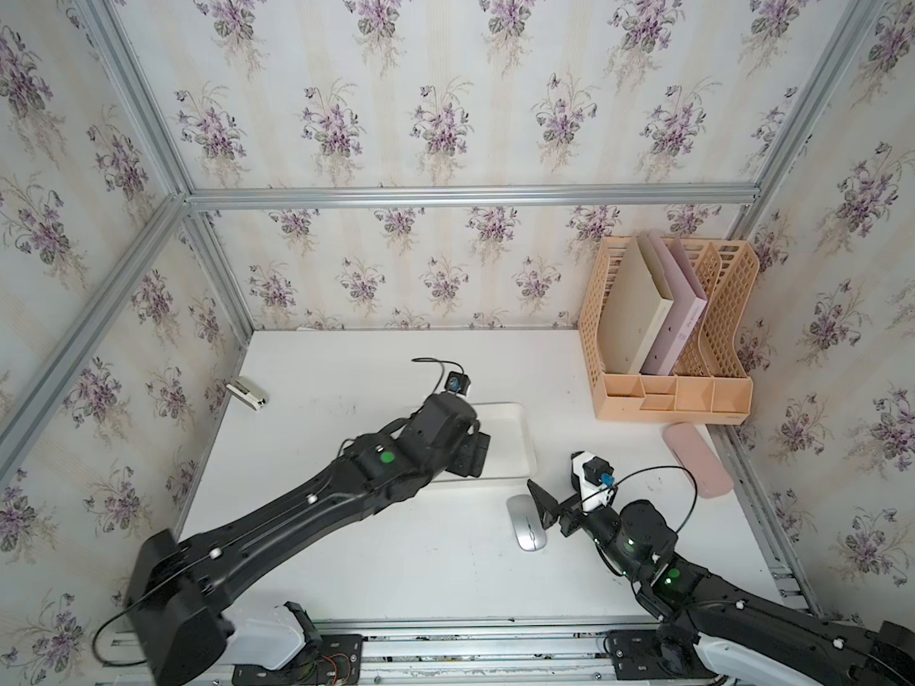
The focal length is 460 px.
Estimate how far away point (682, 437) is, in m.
1.006
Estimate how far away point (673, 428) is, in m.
1.017
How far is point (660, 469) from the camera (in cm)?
63.9
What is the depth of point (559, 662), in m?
0.752
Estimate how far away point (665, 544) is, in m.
0.573
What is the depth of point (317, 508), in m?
0.473
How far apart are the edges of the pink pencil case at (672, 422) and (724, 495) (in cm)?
17.3
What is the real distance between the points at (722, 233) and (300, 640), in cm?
115.1
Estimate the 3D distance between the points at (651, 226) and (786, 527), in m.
0.696
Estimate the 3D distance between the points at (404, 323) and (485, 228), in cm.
34.3
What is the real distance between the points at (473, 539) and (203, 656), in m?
0.529
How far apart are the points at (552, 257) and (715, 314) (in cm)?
43.6
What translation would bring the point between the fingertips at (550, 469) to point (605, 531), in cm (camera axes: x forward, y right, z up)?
-10.4, 6.1, -7.1
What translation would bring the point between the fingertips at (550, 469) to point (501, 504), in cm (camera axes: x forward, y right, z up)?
12.9, -7.0, -9.8
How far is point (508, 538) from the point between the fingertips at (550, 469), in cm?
18.2
